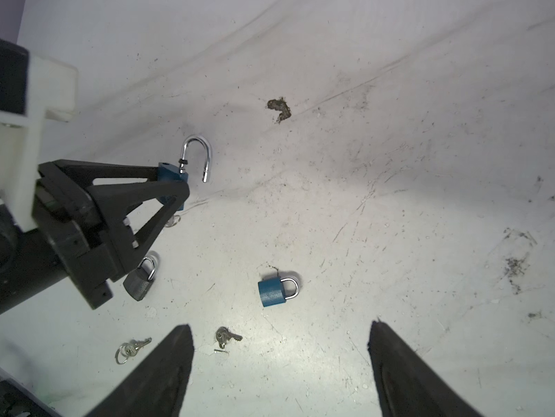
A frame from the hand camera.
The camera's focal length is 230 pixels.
Q: The spot at pixel (546, 45) is how far from the camera? Tell me briefly.
A: About 19.2 cm from the camera.
Q: Let me know the depth of the spot at pixel (312, 82). Tell me briefly.
A: Somewhere near 25.0 cm.
Q: What is the distance between the spot at pixel (312, 82) and the spot at pixel (169, 120), measured point to point? Tell me briefly.
A: Around 18.8 cm, point to point.
Q: Tell me how far into the scene the spot at pixel (172, 49) sits, measured from the camera. Tell me briefly.
A: About 30.8 cm from the camera.
Q: Next: the spot at pixel (169, 120) or the spot at pixel (548, 279), which is closer to the camera? Tell me briefly.
A: Going with the spot at pixel (548, 279).
Q: depth of the spot at pixel (224, 176)
Tell me briefly.
A: Roughly 27.6 cm.
